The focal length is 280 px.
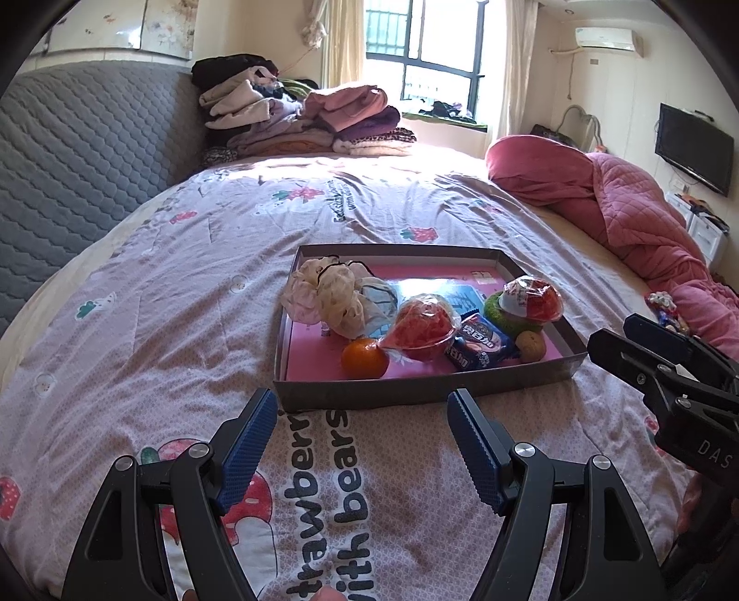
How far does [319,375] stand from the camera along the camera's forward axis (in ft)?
0.787

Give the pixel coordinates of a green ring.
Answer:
[497, 309]

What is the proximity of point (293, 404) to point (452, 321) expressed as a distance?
0.139 m

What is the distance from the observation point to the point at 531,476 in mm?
61

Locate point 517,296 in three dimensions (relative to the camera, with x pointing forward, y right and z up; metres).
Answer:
(0.263, 0.156, 0.021)

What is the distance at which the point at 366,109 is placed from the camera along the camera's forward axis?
0.970 m

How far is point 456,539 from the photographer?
5.49 inches

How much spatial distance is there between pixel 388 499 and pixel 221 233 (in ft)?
1.536

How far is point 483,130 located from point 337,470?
3.292 m

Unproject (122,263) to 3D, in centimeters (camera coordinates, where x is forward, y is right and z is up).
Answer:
(35.1, -41.8, 9.3)

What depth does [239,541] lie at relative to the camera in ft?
0.416

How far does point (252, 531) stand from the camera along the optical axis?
13.4 cm

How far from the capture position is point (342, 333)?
236 mm

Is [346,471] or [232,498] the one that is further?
[346,471]

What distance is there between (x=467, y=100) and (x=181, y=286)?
12.595 ft

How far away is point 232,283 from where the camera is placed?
33.0 cm

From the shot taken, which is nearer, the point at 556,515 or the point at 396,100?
the point at 556,515

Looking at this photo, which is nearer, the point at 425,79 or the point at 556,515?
the point at 556,515
